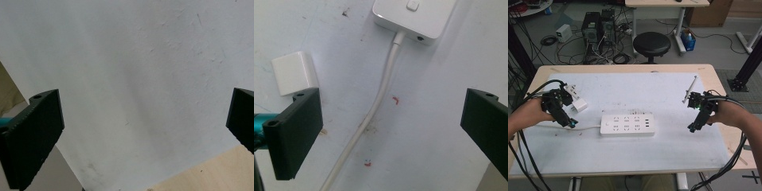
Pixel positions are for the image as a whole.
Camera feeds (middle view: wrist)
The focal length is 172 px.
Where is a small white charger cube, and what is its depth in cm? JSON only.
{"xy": [293, 72], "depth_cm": 21.7}
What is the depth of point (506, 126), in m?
0.072
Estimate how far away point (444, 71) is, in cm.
22.2
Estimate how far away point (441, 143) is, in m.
0.225
